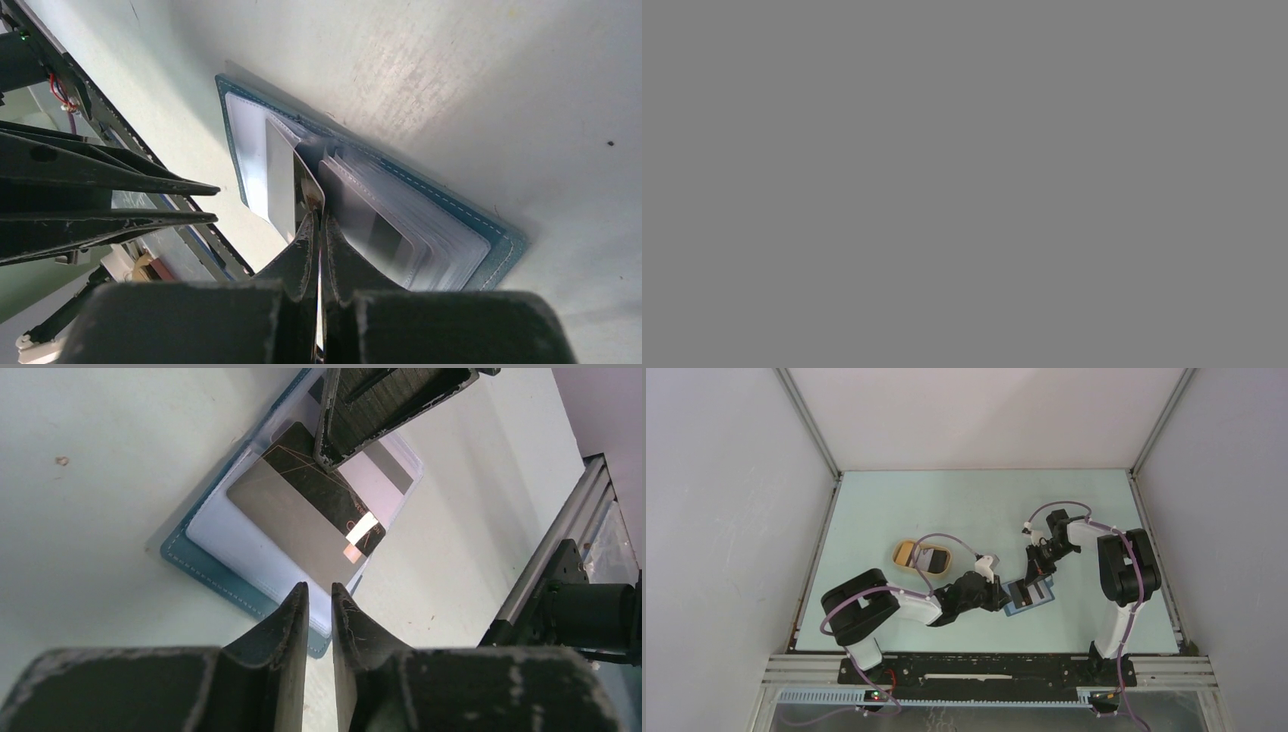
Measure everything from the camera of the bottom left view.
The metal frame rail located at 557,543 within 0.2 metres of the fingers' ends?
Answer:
nope
